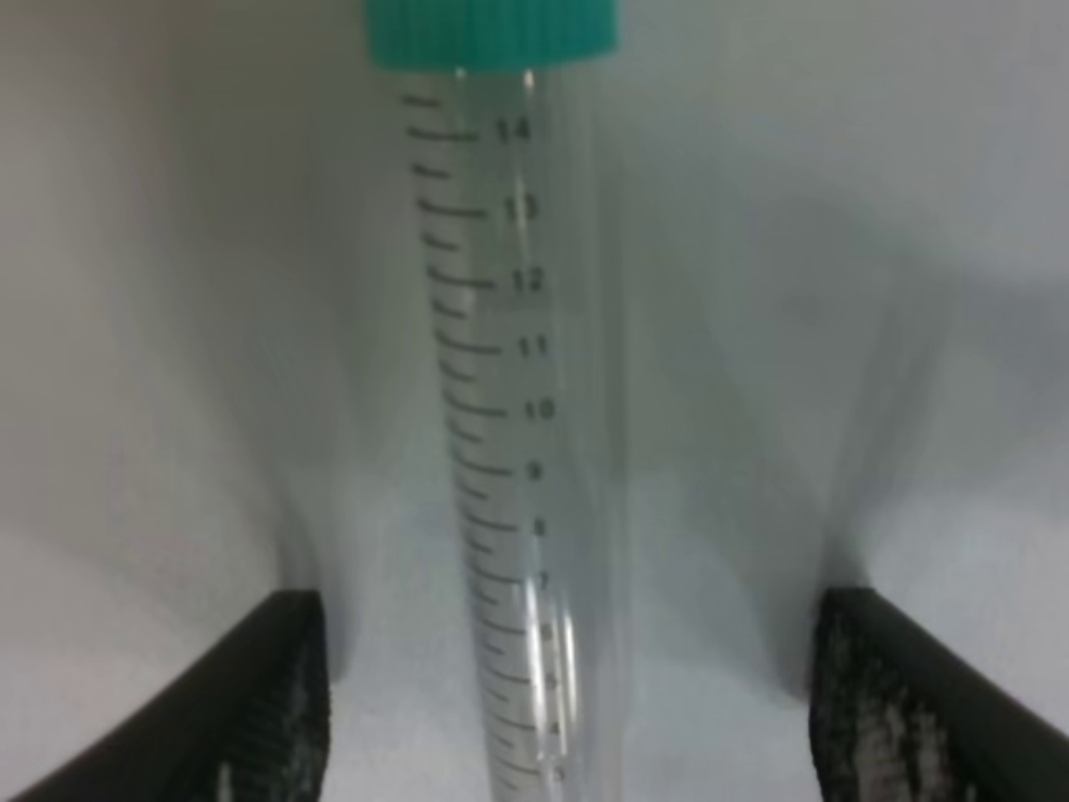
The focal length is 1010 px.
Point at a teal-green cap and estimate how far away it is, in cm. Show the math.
Location: (413, 34)
Endpoints: (368, 35), (615, 35)
Span in the image = 615 − 368 = 247 px
True span ≈ 2.3 cm
Depth = focal length × true span / span in the image = 1010 × 2.3 / 247 = 9.4 cm
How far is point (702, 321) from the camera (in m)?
0.108
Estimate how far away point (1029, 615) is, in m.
0.122
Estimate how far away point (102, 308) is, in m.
0.109
